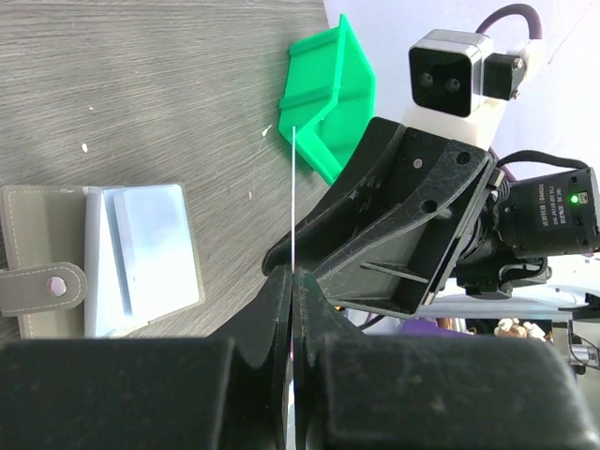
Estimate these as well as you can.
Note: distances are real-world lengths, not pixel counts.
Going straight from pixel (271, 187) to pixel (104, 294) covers 25.2 centimetres.
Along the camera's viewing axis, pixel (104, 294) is 25.1 centimetres out.
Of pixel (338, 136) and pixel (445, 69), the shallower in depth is pixel (445, 69).
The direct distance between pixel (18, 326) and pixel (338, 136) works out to 45.0 centimetres.
